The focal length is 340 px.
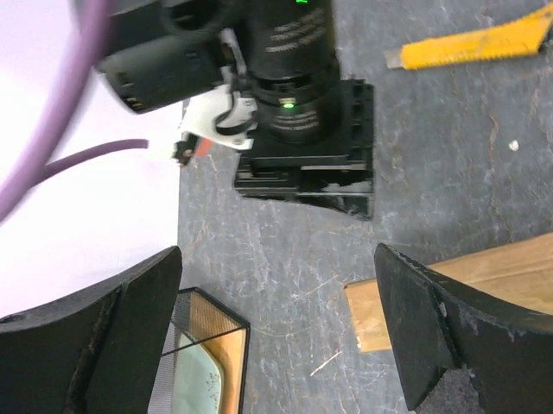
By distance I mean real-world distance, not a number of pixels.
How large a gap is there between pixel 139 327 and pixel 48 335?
0.138ft

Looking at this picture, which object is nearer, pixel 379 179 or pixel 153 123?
pixel 379 179

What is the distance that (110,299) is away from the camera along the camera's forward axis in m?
0.088

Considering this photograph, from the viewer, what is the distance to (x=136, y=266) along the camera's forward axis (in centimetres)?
11.5

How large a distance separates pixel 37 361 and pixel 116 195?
0.616 metres

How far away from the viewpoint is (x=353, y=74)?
367 mm

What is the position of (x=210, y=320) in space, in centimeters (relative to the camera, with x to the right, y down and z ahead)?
(-11.9, 18.9, 56.8)

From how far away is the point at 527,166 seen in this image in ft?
0.842

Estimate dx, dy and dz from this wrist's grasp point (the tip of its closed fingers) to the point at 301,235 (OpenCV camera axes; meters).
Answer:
(0.028, 0.016, 0.281)

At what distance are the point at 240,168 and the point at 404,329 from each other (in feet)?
0.533

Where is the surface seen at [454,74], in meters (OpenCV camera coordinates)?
(0.151, -0.116, 0.292)

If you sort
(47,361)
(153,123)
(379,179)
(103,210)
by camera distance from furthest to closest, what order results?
(153,123)
(103,210)
(379,179)
(47,361)

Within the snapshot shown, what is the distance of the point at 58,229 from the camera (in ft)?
1.845

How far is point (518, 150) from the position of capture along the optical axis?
0.855ft

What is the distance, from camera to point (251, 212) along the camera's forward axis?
1.654ft

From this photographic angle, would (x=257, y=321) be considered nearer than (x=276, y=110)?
No

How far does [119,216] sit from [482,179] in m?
0.583

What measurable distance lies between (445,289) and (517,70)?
252mm

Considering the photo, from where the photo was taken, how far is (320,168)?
23.1 cm

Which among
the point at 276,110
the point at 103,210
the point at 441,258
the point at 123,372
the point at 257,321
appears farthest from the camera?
the point at 103,210

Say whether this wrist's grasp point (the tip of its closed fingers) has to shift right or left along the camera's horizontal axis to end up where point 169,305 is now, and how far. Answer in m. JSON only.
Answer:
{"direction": "left", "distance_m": 0.042}

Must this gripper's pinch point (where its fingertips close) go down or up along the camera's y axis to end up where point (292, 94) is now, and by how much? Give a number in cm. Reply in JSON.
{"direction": "up", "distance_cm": 8.2}

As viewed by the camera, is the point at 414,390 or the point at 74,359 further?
the point at 414,390

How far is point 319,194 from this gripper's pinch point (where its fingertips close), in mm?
95

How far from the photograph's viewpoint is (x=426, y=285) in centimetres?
9.7

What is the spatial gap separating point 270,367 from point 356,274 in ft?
0.705

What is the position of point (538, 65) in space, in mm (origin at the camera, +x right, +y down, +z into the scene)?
(192, -107, 250)
